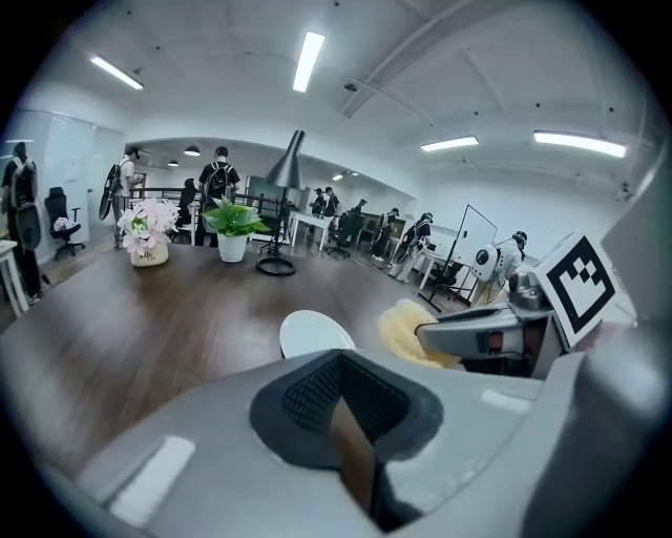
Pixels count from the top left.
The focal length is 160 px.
### Tell me how far into the scene the scrubber at (403, 329) sits, measured from the camera. Use a full sentence.
Along the camera's viewing axis, the scrubber at (403, 329) is 0.16 m out.

### Guess how far the point at (315, 369) is from the lens. Use a full sentence.
The camera's distance to the point at (315, 369) comes out to 0.08 m.

### Give an estimate of the distance between the point at (366, 233) and the scrubber at (403, 329). Use a full sentence.
Measured in 3D, the distance from the point at (366, 233) to the scrubber at (403, 329) is 4.39 m.

